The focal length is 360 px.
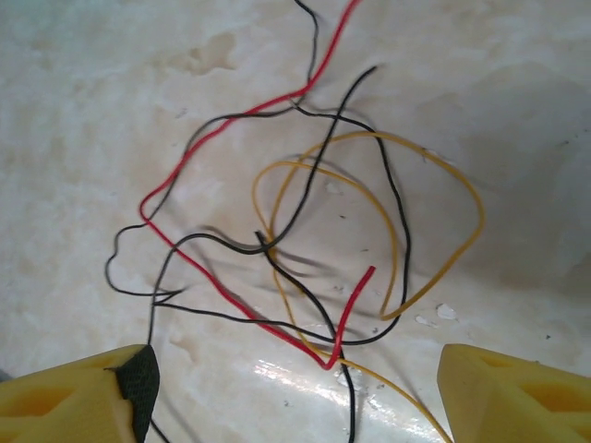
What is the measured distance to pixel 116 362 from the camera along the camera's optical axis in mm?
79

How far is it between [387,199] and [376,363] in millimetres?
80

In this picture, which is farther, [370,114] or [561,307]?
[370,114]

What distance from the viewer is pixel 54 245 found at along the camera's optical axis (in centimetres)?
30.6

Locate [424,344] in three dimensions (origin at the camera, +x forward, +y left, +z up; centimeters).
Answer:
(16.6, -5.9, -5.5)

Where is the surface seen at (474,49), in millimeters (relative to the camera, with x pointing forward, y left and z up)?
(166, -82, 81)

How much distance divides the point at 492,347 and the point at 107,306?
0.252m

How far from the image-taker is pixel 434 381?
6.41 inches

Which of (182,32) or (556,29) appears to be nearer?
(556,29)

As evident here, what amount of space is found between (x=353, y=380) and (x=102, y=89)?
0.940 ft

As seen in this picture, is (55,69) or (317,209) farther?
(55,69)

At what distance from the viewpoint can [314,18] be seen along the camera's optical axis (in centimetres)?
20.5

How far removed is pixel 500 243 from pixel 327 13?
15.3cm

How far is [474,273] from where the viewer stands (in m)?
0.159

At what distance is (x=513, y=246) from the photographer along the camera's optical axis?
0.153m

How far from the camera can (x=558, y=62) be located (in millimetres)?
150

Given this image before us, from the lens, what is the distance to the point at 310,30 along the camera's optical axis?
0.206m
